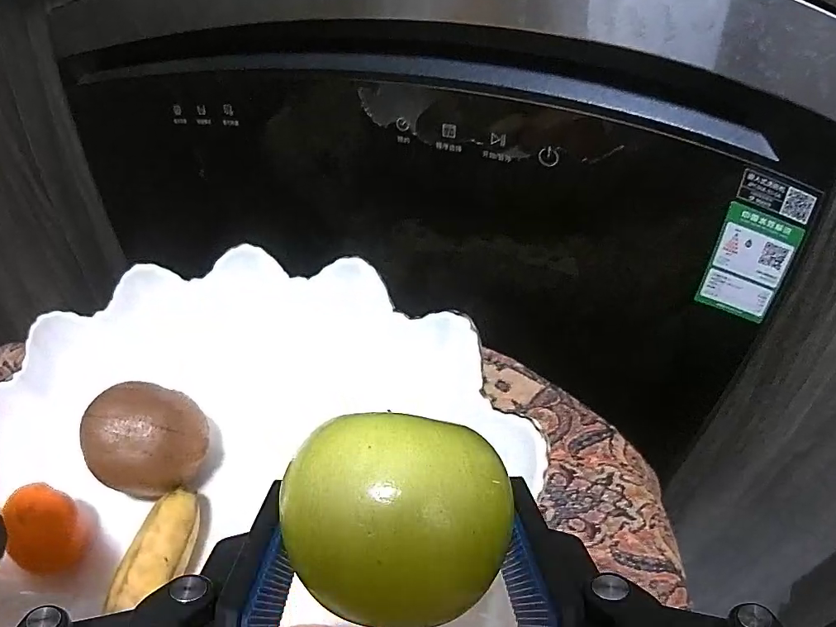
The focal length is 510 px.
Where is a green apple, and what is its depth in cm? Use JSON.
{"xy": [396, 509], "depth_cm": 8.4}
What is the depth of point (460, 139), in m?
0.258
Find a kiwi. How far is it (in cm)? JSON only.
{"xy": [143, 434], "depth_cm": 20.4}
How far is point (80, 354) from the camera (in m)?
0.242
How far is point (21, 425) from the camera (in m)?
0.218
